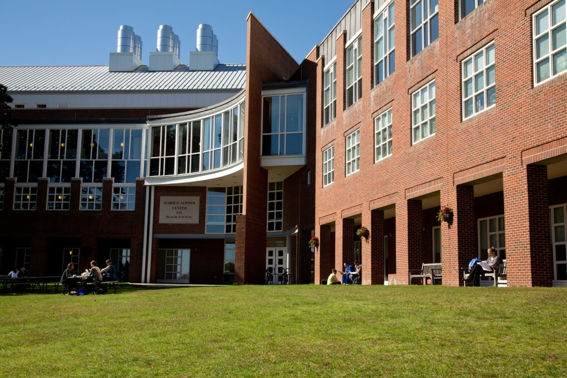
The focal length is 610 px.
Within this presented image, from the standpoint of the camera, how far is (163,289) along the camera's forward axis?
23.7 metres

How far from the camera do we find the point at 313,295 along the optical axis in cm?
1466

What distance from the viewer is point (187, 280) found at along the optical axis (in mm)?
41750

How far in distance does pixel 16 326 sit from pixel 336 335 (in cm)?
707

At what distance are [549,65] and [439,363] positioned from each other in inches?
377

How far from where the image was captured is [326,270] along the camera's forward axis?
29891 millimetres

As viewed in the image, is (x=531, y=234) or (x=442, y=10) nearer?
(x=531, y=234)

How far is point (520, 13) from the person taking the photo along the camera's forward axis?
1512 cm

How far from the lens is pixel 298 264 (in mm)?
33312

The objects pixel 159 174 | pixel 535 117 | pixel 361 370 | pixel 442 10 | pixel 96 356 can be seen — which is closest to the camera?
pixel 361 370

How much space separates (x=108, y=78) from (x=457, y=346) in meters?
51.0

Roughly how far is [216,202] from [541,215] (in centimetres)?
2839

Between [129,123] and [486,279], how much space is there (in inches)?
1150

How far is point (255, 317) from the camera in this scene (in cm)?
1145

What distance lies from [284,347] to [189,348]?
1478 mm

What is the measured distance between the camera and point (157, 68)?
56812 millimetres

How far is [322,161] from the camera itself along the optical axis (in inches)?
1195

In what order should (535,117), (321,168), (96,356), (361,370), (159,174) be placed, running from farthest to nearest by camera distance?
1. (159,174)
2. (321,168)
3. (535,117)
4. (96,356)
5. (361,370)

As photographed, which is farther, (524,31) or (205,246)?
(205,246)

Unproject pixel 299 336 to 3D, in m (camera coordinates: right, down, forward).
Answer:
(0.25, 2.25, 9.25)

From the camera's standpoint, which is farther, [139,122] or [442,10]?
[139,122]

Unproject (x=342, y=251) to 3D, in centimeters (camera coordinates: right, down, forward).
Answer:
(266, 282, 2745)

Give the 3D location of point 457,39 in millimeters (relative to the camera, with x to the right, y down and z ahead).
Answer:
(5169, -4438, 18078)
